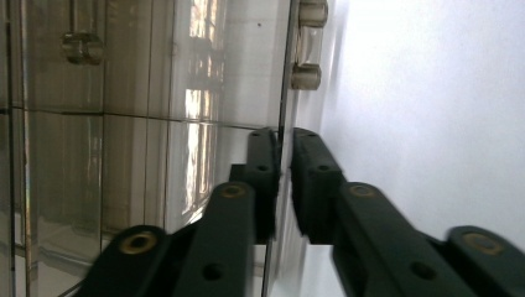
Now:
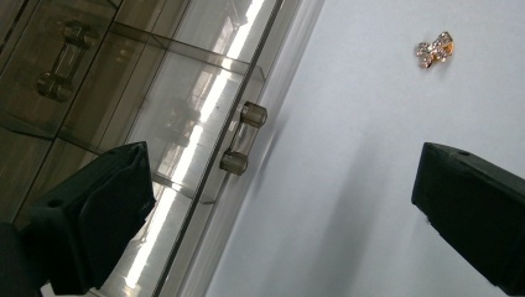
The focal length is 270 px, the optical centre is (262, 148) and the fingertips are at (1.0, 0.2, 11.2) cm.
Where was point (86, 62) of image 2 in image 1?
[102, 3]
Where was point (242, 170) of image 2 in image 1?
[317, 82]
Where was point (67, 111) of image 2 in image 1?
[104, 76]
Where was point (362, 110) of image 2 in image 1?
out of view
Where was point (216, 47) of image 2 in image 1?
out of view
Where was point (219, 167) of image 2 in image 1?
[291, 87]
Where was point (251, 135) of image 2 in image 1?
[318, 38]
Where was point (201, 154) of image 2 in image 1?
[256, 83]
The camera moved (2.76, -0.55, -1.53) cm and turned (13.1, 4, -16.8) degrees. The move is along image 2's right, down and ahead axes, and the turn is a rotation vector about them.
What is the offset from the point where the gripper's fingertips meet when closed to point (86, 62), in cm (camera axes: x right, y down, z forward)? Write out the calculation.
Match in image 1: (102, 3)
Lens distortion: small
With the camera's turn undone = (102, 3) rotated by (-13.1, -4, 16.8) degrees = (132, 32)
Parallax in x = 132 - 86 = 46 px
Pixels from centre = 132 - 262 = -130 px
Depth = (focal length · move right - pixels from centre · move ahead) / parallax = (270 · 2.76 - (-130) · (-1.53)) / 46 = (745.2 - 198.9) / 46 = 546.3 / 46 = 11.9 cm
Right of the camera ≈ -7.9 cm
Down from the camera ≈ -3.9 cm
From the fingertips = (right, down, depth) - fingertips = (-7.9, -3.9, 11.9) - (1.0, 0.2, 11.2) = (-8.9, -4.1, 0.7) cm
Between the fingers? no
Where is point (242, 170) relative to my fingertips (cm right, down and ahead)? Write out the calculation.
Match in image 1: (317, 82)
Lens distortion: small
With the camera's turn undone = (317, 82) rotated by (-13.1, -4, 16.8) degrees = (304, 160)
Parallax in x = 304 - 242 = 62 px
Pixels from centre = 304 - 262 = 42 px
Depth = (focal length · move right - pixels from centre · move ahead) / parallax = (270 · 2.76 - 42 · (-1.53)) / 62 = (745.2 - (-64.26)) / 62 = 809.46 / 62 = 13.1 cm
Right of the camera = (x - centre x) · depth / focal length = (242 - 262) · 13.1 / 270 = -1.0 cm
Down from the camera = (y - centre y) · depth / focal length = (170 - 148) · 13.1 / 270 = 1.1 cm
From the fingertips = (right, down, depth) - fingertips = (-1.0, 1.1, 13.1) - (1.0, 0.2, 11.2) = (-2.0, 0.9, 1.9) cm
Between the fingers? no
